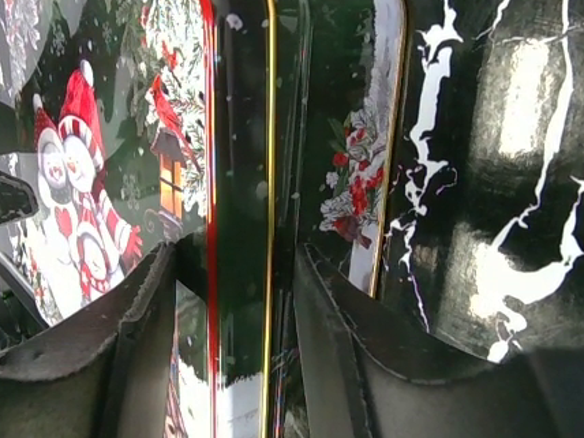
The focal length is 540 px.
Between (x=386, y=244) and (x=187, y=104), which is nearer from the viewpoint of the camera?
(x=187, y=104)

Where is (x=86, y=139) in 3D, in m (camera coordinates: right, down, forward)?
(-0.069, -0.027, 0.173)

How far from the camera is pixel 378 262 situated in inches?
6.96

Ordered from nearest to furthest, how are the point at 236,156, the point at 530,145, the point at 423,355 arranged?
the point at 423,355 → the point at 236,156 → the point at 530,145

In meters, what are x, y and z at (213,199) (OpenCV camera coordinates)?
(-0.018, -0.004, 0.122)

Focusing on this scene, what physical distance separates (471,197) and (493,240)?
0.044 feet

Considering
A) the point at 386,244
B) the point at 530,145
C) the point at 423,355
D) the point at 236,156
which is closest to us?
the point at 423,355

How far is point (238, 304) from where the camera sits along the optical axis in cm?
13.4

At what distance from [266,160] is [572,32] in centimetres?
7.8

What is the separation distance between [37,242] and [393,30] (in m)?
0.190

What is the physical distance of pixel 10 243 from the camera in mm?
503

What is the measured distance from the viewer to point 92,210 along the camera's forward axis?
7.11 inches

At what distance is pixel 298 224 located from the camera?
13.8cm

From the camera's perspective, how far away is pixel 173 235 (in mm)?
138

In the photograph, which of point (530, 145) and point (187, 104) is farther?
point (530, 145)

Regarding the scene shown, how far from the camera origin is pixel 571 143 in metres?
0.135

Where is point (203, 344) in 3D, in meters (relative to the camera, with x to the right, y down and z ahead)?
(-0.023, 0.033, 0.140)

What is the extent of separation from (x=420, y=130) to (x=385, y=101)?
0.063ft

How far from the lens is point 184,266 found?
121mm

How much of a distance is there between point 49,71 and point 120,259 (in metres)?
0.079

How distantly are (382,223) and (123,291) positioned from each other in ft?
0.299

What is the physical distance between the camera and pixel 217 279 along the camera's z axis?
0.422 ft
